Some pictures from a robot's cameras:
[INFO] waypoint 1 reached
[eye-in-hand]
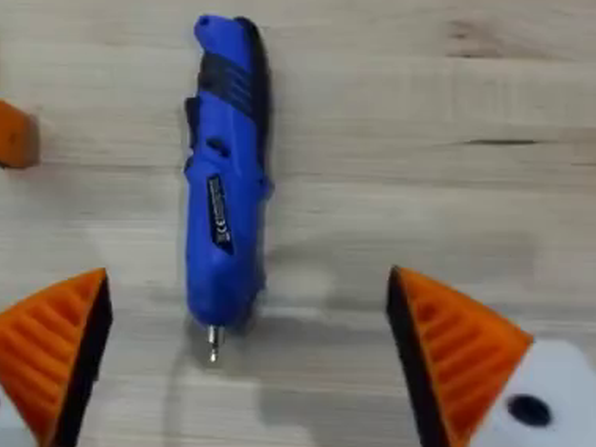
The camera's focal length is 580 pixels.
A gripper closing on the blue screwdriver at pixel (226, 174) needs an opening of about 5.3 cm.
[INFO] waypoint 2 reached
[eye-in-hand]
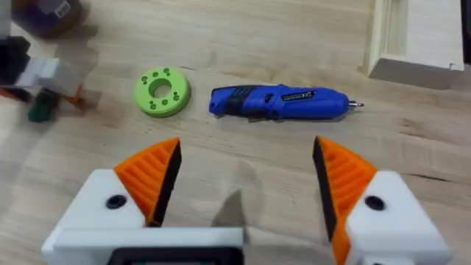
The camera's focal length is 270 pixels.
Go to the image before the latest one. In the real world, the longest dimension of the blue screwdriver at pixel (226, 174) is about 20.0 cm.
